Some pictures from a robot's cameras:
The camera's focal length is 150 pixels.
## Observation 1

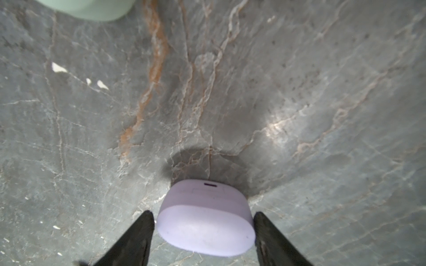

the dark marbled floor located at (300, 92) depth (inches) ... 2.9
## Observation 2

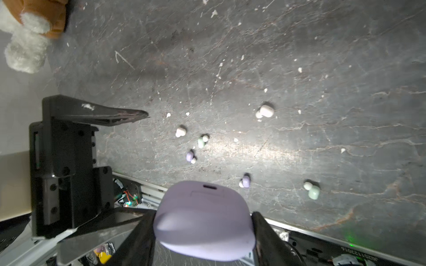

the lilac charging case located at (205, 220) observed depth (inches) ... 3.2
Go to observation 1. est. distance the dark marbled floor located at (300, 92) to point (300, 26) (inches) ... 1.1
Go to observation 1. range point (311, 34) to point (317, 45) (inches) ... 0.2
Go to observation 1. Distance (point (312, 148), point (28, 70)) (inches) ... 6.6
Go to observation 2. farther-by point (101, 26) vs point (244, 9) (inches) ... 5.2
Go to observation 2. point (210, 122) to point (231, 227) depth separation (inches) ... 8.7
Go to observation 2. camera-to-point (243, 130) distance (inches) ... 10.8
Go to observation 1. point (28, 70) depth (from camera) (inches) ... 3.3
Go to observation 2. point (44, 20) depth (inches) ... 12.5
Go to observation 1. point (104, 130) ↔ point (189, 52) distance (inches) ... 2.8
